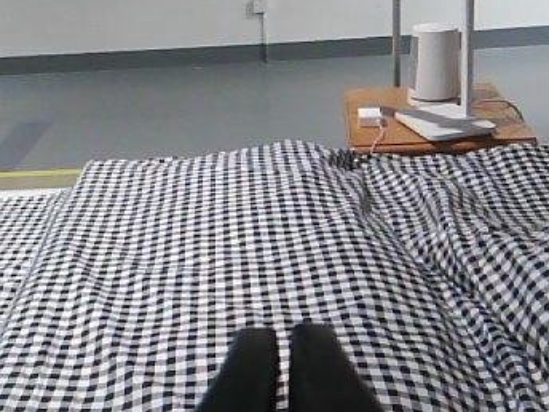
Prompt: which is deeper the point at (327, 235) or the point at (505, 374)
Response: the point at (327, 235)

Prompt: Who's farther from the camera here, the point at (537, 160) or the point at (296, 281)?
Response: the point at (537, 160)

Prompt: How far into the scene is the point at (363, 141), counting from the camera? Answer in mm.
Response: approximately 1715 millimeters

